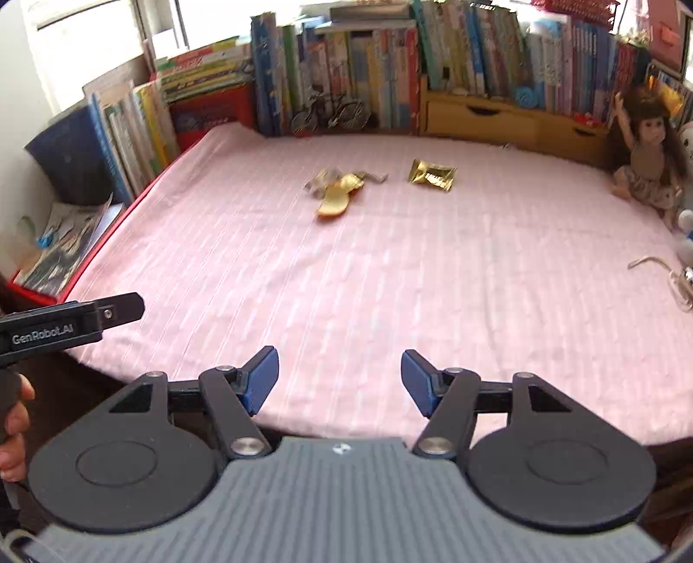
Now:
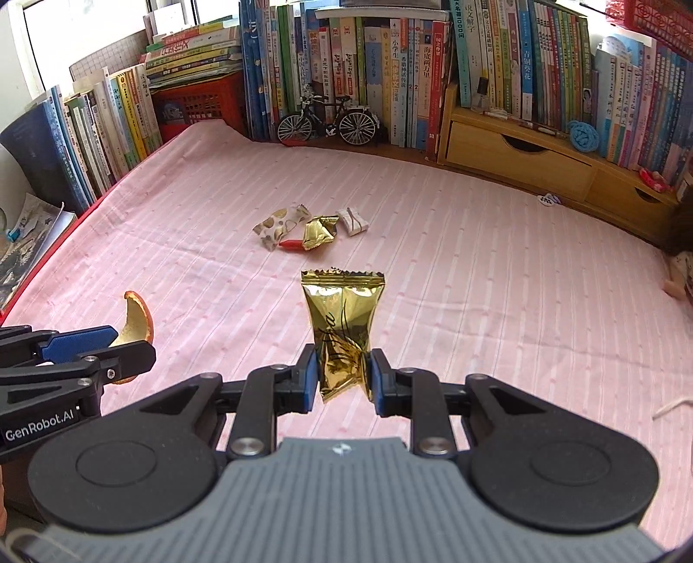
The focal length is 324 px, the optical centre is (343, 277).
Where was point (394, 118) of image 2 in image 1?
[382, 106]
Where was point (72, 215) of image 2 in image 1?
[120, 206]
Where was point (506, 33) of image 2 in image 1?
[458, 32]
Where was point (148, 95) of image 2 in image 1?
[166, 108]
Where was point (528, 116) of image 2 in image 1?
[482, 90]
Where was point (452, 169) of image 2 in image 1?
[433, 137]
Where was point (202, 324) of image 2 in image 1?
[285, 252]
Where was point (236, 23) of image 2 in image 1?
[248, 40]
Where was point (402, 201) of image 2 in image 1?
[404, 160]
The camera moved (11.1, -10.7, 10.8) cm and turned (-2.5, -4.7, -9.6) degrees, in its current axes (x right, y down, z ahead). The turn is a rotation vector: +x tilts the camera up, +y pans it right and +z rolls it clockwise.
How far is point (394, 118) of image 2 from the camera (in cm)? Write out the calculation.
Same point in image 1: (382, 106)
Lens distortion: too large to triangulate
Depth ~ 49.5 cm
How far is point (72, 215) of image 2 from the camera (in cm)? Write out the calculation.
Same point in image 1: (120, 206)
Lens distortion: too large to triangulate
Depth ~ 37.8 cm
